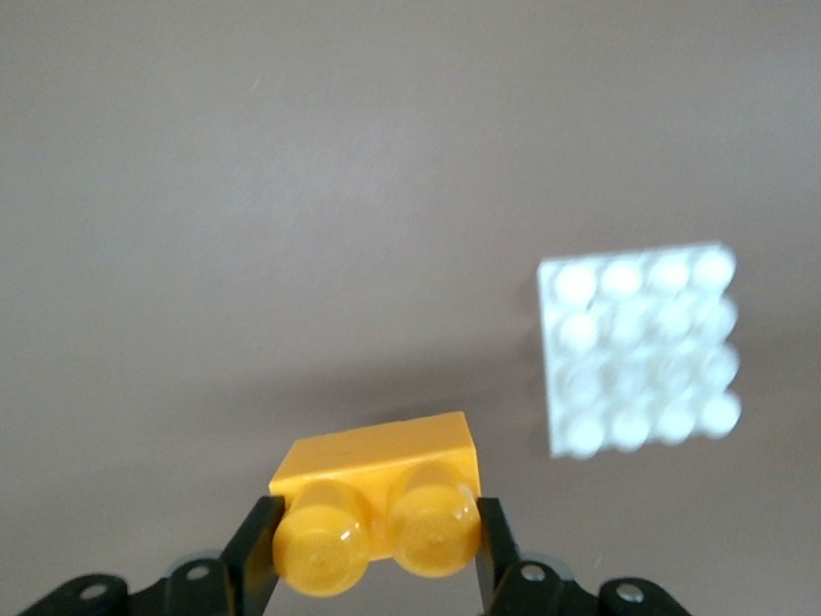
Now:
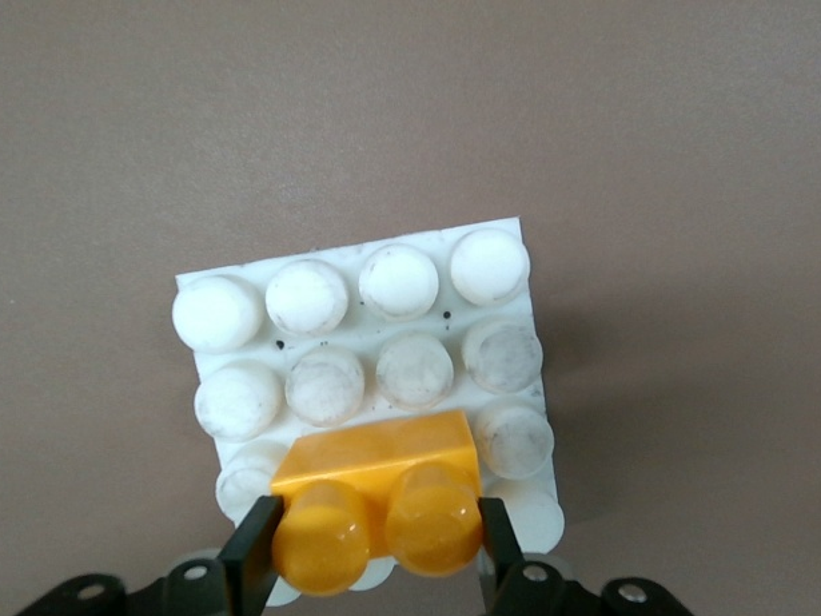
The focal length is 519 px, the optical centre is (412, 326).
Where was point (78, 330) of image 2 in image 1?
[475, 290]
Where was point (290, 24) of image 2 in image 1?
[611, 131]
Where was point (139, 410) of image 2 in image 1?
[501, 340]
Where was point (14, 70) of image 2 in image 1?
[466, 142]
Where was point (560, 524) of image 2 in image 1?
[737, 414]
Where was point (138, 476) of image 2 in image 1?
[494, 380]
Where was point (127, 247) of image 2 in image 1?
[509, 244]
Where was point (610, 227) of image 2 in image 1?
[762, 254]
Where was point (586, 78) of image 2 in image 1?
[757, 173]
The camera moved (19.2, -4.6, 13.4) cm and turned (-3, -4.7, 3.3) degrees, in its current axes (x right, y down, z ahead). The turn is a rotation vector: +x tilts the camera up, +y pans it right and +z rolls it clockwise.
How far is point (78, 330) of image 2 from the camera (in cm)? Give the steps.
Match in image 1: (475, 290)
Lens distortion: small
Corrected for the turn = (475, 290) rotated by (3, 4.7, -3.3) degrees = (516, 257)
Shift in x = 516 - 78 = 438 px
Pixels from centre = 516 - 412 = 104 px
Depth = (focal length * move right - pixels from centre * move ahead) / shift = (519 * 19.2 - 104 * 13.4) / 438 = (9964.8 - 1393.6) / 438 = 8571.2 / 438 = 19.6 cm
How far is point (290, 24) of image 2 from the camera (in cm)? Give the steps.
Match in image 1: (611, 131)
Lens distortion: small
Corrected for the turn = (611, 131) rotated by (3, 4.7, -3.3) degrees = (653, 79)
Shift in x = 653 - 290 = 363 px
Pixels from centre = 653 - 412 = 241 px
Depth = (focal length * move right - pixels from centre * move ahead) / shift = (519 * 19.2 - 241 * 13.4) / 363 = (9964.8 - 3229.4) / 363 = 6735.4 / 363 = 18.6 cm
